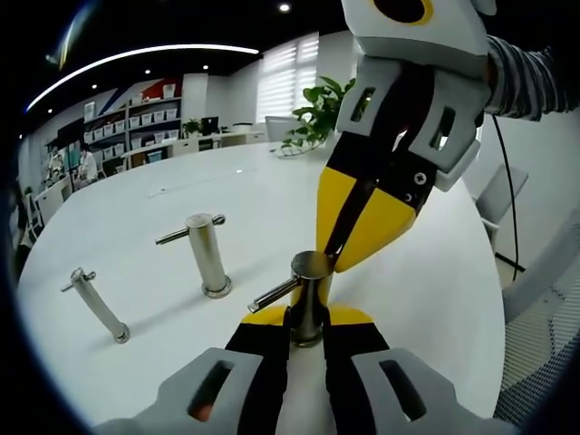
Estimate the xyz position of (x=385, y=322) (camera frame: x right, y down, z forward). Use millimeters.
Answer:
(63, 76, 121)

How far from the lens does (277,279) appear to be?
6.26 inches

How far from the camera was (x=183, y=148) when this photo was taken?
210.1cm

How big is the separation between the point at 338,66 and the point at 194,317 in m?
3.132

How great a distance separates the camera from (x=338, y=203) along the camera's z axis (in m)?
0.092

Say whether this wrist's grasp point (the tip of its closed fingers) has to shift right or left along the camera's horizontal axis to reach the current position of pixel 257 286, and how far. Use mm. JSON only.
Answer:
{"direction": "left", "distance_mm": 40}

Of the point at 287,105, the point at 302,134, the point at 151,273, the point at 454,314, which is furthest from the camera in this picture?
the point at 287,105

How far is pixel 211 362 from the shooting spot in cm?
4.8

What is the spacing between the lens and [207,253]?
11.8cm

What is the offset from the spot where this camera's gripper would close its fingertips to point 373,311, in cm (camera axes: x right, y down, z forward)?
(5.2, 1.1, 1.6)

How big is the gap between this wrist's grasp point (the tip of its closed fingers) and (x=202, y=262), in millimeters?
80

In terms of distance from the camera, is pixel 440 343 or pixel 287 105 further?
pixel 287 105

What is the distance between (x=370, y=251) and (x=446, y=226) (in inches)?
11.52

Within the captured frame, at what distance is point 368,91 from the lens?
8.7 centimetres

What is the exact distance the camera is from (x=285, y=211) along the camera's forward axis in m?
0.278

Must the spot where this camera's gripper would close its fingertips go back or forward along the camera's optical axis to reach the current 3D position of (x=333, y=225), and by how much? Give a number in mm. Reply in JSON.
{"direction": "back", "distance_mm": 22}

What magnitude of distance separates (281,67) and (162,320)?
13.575 ft

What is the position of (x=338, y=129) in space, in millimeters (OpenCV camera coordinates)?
(20, -52, 97)

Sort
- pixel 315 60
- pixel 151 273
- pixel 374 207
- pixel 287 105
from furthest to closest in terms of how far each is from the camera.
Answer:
pixel 287 105 > pixel 315 60 > pixel 151 273 > pixel 374 207

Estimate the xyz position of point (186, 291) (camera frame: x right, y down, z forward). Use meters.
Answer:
(-0.098, 0.059, 0.133)

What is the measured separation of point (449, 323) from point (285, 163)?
1.883 ft

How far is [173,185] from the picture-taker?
37.8 centimetres

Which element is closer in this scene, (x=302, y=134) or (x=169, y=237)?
(x=169, y=237)

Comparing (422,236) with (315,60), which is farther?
(315,60)

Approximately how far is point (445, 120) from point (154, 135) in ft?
16.577

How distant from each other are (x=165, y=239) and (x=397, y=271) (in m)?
0.199

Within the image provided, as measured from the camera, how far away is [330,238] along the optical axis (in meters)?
0.095
